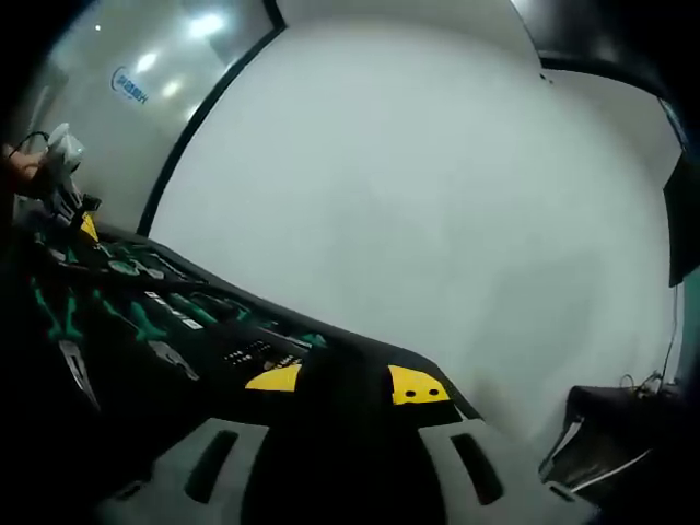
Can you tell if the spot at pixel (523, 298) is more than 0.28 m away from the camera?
yes
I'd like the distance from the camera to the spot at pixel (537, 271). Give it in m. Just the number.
0.544
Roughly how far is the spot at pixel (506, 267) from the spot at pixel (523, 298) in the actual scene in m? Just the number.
0.114
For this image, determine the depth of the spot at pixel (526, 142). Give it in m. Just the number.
0.586
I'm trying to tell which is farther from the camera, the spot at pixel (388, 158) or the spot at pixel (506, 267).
spot at pixel (388, 158)
